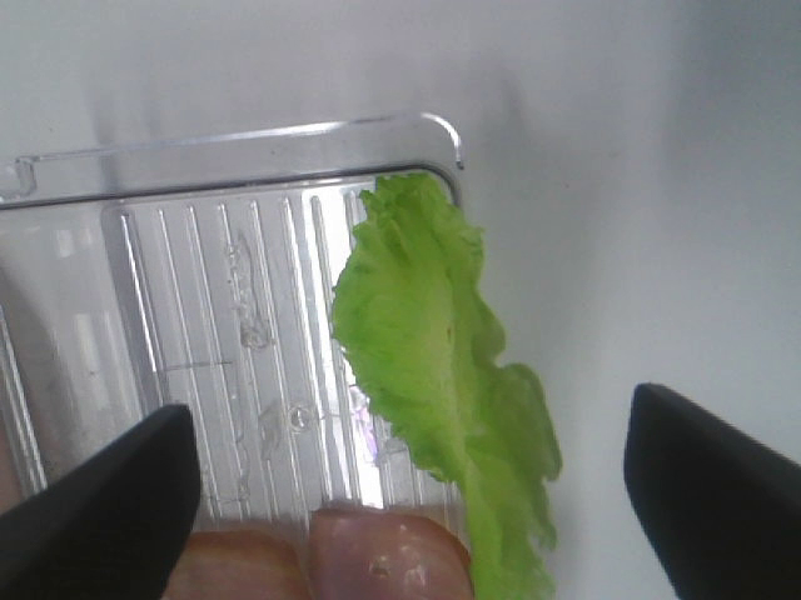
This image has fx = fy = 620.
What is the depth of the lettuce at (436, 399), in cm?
20.9
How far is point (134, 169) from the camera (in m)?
0.206
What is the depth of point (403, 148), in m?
0.192
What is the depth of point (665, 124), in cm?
17.8
